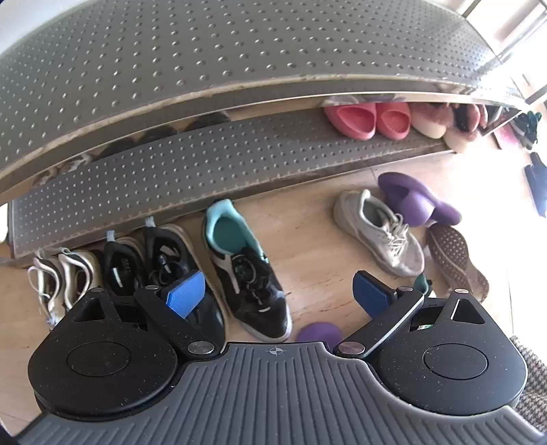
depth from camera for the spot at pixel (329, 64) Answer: 217 millimeters
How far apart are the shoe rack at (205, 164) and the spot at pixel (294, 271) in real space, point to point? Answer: 256 millimeters
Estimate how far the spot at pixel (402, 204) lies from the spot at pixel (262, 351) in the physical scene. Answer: 484 millimeters
